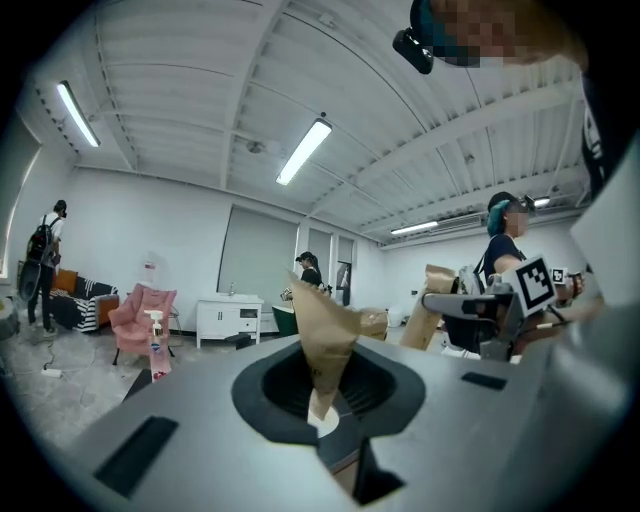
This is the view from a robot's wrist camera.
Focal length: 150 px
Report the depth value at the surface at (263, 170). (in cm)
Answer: About 227.1 cm
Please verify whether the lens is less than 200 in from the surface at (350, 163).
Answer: Yes
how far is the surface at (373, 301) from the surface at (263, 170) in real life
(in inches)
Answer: About 185.5 in
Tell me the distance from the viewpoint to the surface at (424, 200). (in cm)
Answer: About 270.2 cm
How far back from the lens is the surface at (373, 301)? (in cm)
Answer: About 474.2 cm
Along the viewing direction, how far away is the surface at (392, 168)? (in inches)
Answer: About 71.4 in
